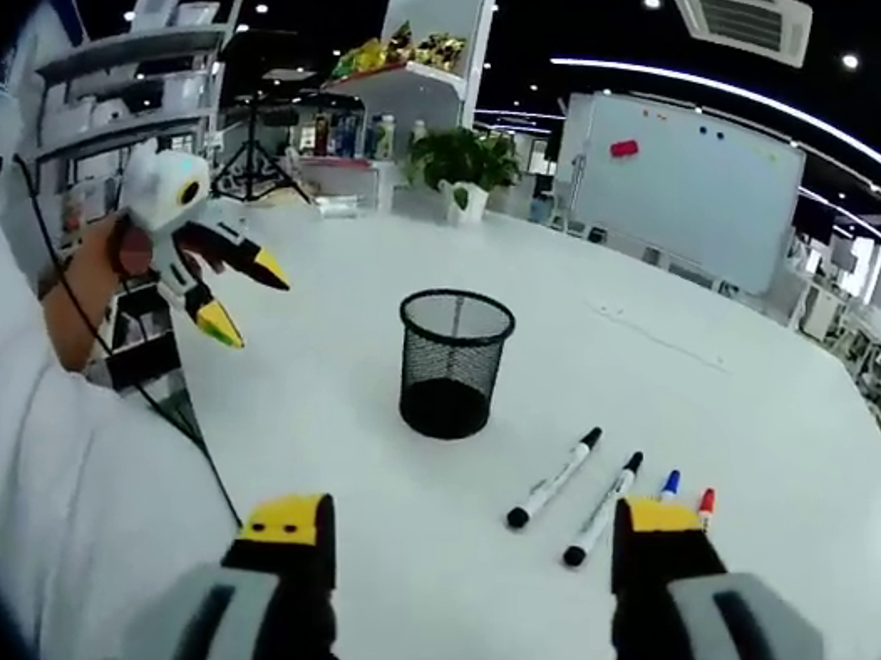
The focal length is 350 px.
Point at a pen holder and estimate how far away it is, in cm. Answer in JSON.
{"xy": [478, 327], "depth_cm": 28.8}
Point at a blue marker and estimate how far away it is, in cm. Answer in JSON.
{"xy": [670, 486], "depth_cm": 23.5}
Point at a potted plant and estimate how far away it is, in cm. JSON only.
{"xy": [463, 165], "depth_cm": 91.1}
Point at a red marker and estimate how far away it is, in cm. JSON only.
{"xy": [707, 495], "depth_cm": 22.7}
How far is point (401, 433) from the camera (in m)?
0.27
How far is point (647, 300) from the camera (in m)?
0.69
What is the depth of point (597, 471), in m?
0.26
